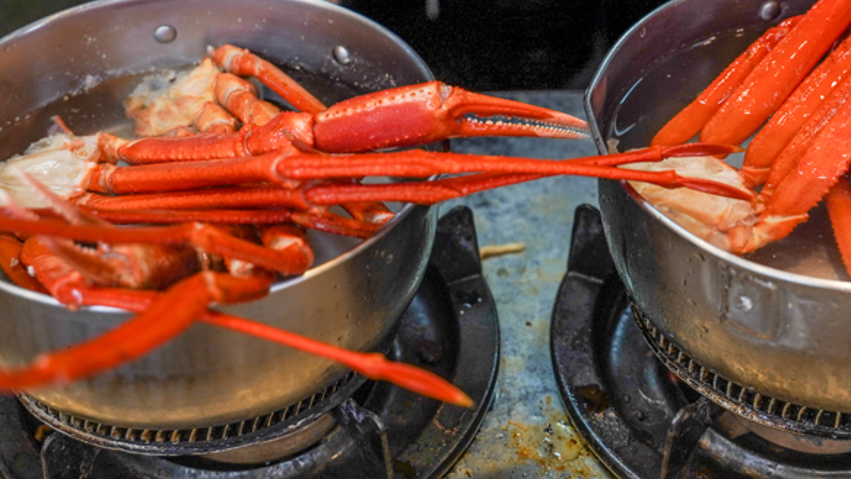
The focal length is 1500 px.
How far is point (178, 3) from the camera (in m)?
0.74
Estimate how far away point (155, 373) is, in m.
0.56
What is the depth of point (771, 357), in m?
0.59
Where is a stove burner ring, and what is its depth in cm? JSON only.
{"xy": [805, 414], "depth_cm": 62.0}
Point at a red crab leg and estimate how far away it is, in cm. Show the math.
Pixel: (381, 165)
Opposite edges: (88, 174), (727, 148)
Span in pixels = sqrt((727 - 88)**2 + (174 - 148)**2) = 640 px
True span ~ 24.6 cm
Depth = focal length * true span / span in pixels = 1500 * 24.6 / 640 = 57.7 cm
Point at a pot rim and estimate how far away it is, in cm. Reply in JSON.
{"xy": [821, 281], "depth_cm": 54.8}
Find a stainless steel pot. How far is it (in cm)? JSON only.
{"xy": [800, 275], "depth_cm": 60.2}
